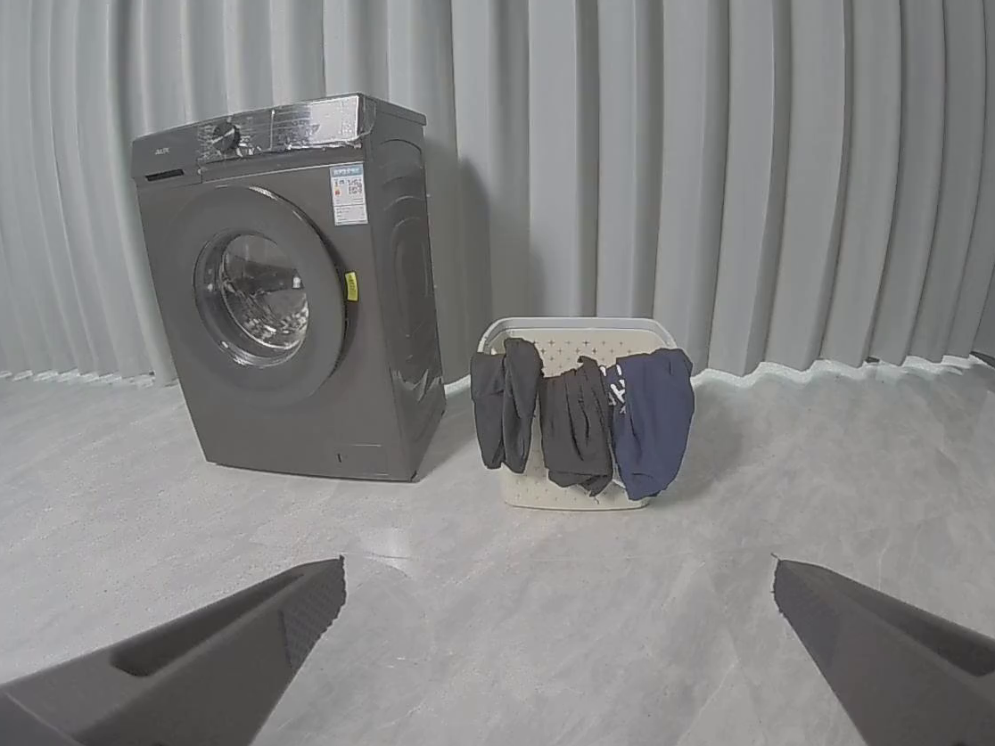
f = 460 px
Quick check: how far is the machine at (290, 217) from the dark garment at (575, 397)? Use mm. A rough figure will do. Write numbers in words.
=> six hundred eleven millimetres
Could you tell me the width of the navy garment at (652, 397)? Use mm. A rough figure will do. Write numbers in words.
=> one hundred forty millimetres
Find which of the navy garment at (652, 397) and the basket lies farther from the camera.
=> the basket
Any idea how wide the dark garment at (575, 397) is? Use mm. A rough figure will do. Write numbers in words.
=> one hundred sixteen millimetres
